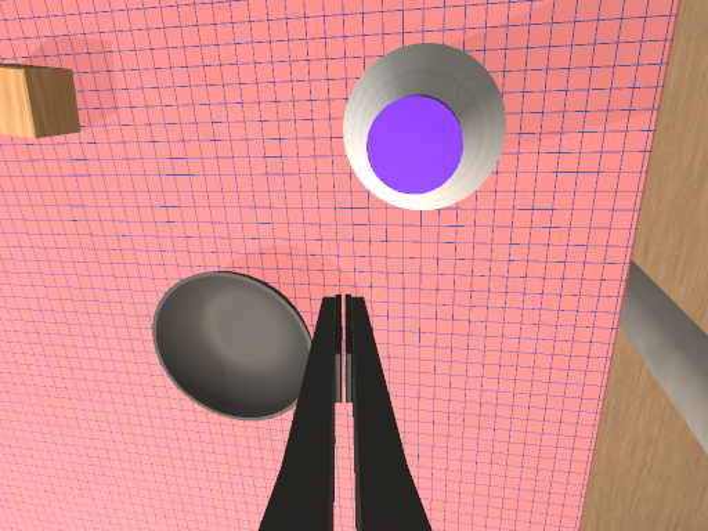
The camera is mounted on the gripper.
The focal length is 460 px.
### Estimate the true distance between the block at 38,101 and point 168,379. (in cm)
23.1

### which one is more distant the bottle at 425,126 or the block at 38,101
block

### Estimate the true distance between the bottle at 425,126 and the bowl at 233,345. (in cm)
27.3

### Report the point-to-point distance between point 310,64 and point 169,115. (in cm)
10.3

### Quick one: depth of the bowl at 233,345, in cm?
36.5

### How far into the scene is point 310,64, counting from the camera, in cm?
28.0

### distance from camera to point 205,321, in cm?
36.0

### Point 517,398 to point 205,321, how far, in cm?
24.3

